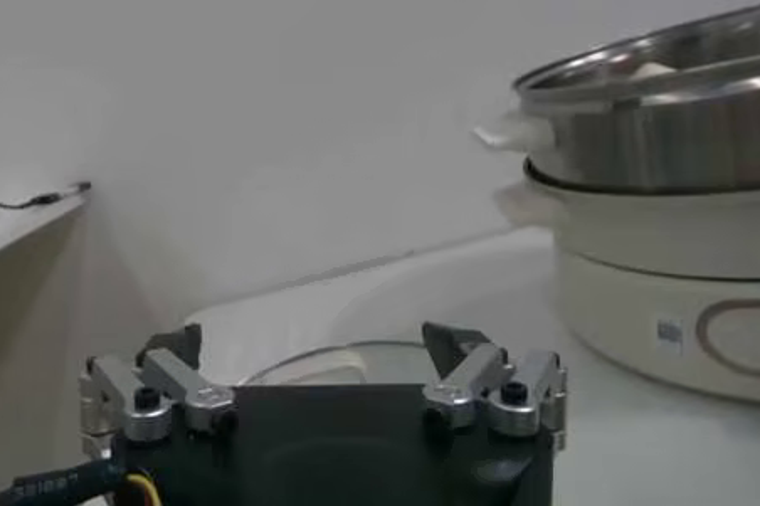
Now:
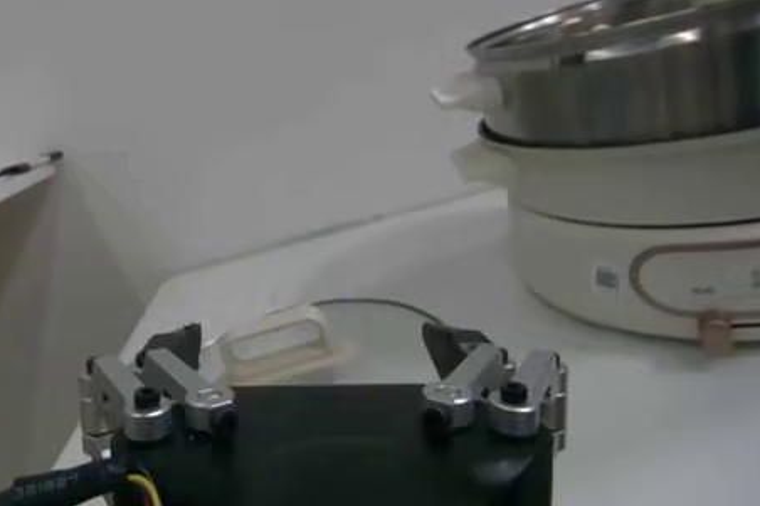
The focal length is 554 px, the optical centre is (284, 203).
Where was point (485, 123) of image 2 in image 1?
[530, 163]
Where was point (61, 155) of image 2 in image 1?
[89, 186]
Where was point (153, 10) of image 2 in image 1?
[187, 43]
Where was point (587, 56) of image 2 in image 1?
[644, 100]
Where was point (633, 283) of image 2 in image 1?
[700, 338]
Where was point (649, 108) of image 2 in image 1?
[721, 155]
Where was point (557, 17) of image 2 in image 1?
[605, 54]
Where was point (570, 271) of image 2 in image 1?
[628, 322]
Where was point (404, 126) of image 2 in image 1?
[437, 161]
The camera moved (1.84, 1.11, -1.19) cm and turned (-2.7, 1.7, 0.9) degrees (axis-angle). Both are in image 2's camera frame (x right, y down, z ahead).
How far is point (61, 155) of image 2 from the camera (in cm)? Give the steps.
Same point in image 1: (89, 186)
Lens distortion: small
Corrected for the turn = (89, 186) rotated by (2.7, -1.7, -0.9) degrees = (69, 163)
Parallax in x = 69 - 61 = 8 px, too small to triangulate
Depth: about 77.4 cm
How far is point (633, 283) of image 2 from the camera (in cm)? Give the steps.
Same point in image 1: (700, 338)
Lens distortion: small
Corrected for the turn = (700, 338) rotated by (2.7, -1.7, -0.9) degrees = (673, 302)
Parallax in x = 673 - 633 = 40 px
Pixels from centre = 673 - 284 = 389 px
Depth = (focal length * move right - pixels from centre * move ahead) / parallax = (554 * 1.84 - 389 * (-1.19)) / 40 = (1019.36 - (-462.91)) / 40 = 1482.27 / 40 = 37.1 cm
